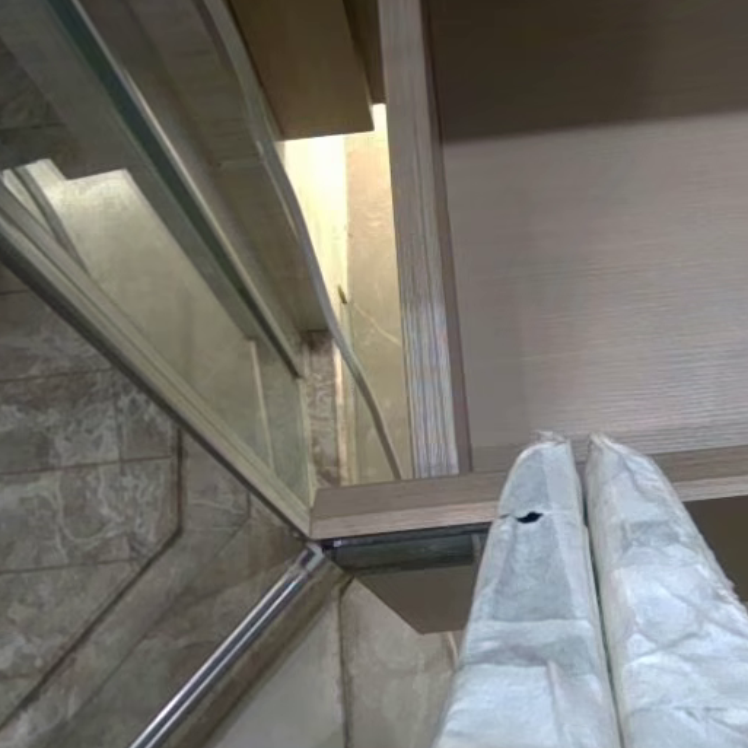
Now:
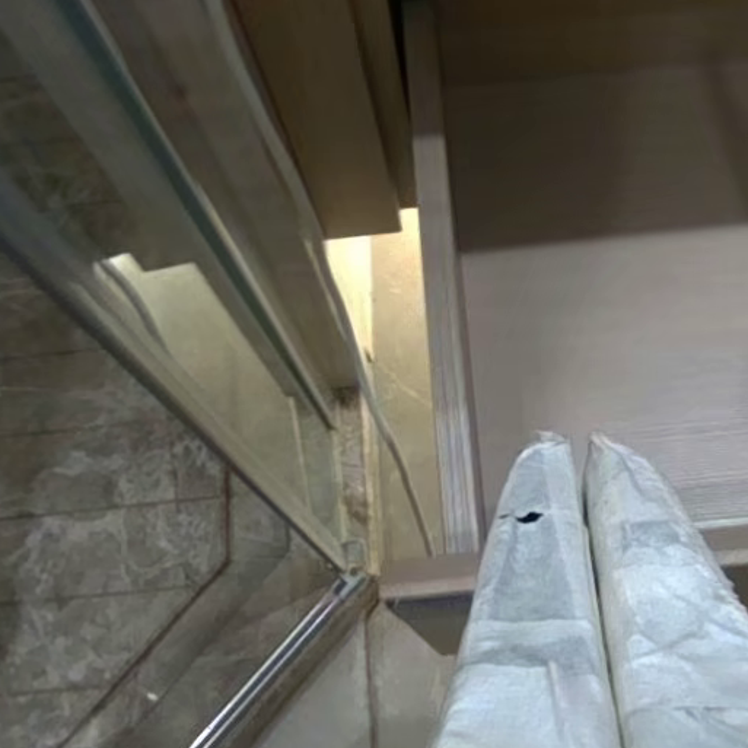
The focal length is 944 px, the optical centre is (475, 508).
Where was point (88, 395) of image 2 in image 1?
[21, 342]
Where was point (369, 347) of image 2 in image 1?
[343, 286]
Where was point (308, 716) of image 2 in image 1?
[273, 709]
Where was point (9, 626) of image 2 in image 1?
out of view
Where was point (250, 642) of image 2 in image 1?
[204, 623]
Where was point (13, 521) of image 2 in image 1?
out of view
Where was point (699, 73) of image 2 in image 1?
out of view
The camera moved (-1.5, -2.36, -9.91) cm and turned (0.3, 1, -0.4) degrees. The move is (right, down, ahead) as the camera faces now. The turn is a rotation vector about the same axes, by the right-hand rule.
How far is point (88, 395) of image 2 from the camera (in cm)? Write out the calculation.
Match in image 1: (21, 342)
Lens distortion: small
Corrected for the turn = (21, 342) rotated by (-0.3, -1, 0.4) degrees = (2, 342)
Shift in x = 2 - 88 = -86 px
Pixels from centre = 2 - 475 = -473 px
Depth = (focal length × move right - pixels from centre × move ahead) / shift = (944 × (-1.5) - (-473) × (-9.91)) / (-86) = (-1416 - 4687.43) / (-86) = -6103.43 / (-86) = 71.0 cm
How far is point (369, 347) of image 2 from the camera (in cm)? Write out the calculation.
Match in image 1: (343, 286)
Lens distortion: small
Corrected for the turn = (343, 286) rotated by (-0.3, -1, 0.4) degrees = (328, 290)
Shift in y = 290 - 347 = -57 px
Pixels from centre = 290 - 508 = -218 px
Depth = (focal length × move down - pixels from centre × move ahead) / shift = (944 × (-2.36) - (-218) × (-9.91)) / (-57) = (-2227.84 - 2160.38) / (-57) = -4388.22 / (-57) = 77.0 cm
